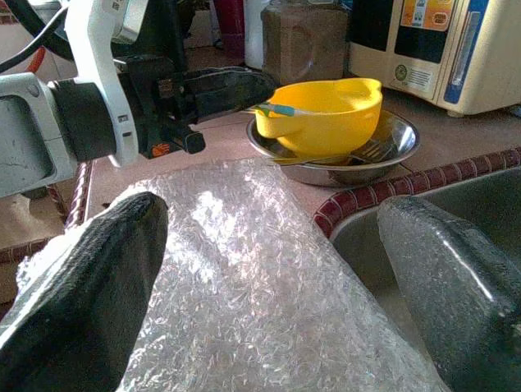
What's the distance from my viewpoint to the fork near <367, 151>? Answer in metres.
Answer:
I'd estimate 0.31 metres.
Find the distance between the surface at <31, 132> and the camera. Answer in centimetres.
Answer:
I'd estimate 16 centimetres.
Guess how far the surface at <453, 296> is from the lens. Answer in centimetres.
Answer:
Around 7 centimetres.
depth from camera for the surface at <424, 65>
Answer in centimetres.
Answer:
37 centimetres.
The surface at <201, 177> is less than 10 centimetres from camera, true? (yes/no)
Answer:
no
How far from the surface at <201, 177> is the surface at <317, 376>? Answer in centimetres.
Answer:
It's about 14 centimetres.
